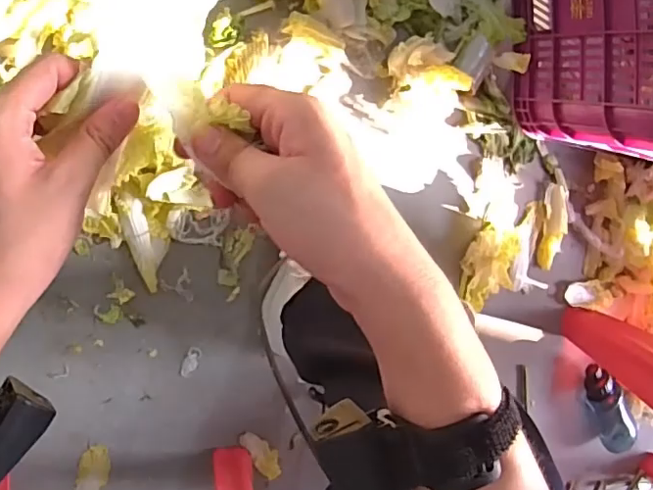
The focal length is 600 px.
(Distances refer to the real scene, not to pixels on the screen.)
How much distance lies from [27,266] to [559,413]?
108.0cm

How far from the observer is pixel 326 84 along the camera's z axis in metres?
0.819

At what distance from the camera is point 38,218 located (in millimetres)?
251

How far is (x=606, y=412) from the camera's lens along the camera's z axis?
1131mm

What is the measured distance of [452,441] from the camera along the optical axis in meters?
0.261

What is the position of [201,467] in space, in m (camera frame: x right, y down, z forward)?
(-0.183, 0.338, 0.855)

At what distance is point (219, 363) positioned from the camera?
84.0 cm

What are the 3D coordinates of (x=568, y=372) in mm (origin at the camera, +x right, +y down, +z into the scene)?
(479, 224, 1085)

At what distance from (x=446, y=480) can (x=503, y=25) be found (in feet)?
2.530

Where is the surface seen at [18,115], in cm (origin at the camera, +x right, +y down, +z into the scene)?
(-13.9, -6.4, 24.9)

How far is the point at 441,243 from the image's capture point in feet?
3.096

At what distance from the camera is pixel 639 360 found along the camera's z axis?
36.04 inches

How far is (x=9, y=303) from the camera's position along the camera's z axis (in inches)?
9.65

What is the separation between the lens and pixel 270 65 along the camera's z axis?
30.52 inches
